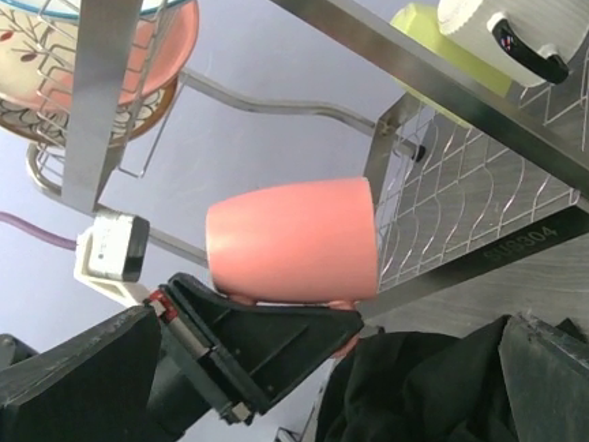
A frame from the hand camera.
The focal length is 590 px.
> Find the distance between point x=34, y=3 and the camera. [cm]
37.3
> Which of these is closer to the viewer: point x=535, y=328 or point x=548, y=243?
point x=535, y=328
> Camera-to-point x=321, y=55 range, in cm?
85.3
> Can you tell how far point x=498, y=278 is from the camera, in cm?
50.6
